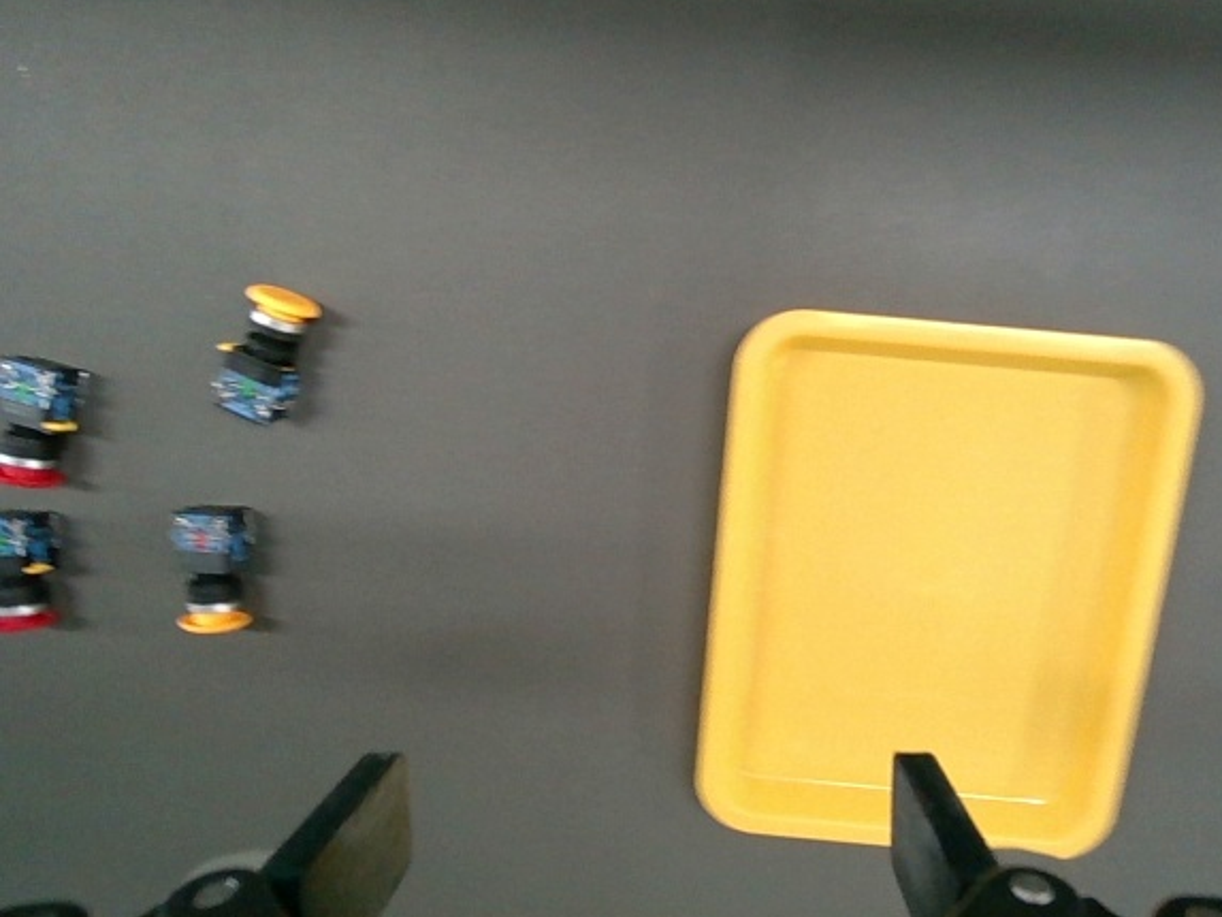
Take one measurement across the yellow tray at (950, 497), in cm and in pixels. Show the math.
True size ≈ 26.6 cm
Opposite edges: (717, 565), (1159, 606)
Size in the image = sqrt((1159 - 717)^2 + (606 - 565)^2) = 444 px
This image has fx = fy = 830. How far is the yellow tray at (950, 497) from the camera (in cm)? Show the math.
Distance from the camera = focal length * true size / size in the image = 830 * 26.6 / 444 = 49.7 cm
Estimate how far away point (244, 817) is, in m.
0.582
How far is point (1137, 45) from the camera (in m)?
0.456
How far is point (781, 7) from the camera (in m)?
0.462
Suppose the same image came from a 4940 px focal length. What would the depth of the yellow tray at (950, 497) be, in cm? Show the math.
Distance from the camera = focal length * true size / size in the image = 4940 * 26.6 / 444 = 296.0 cm
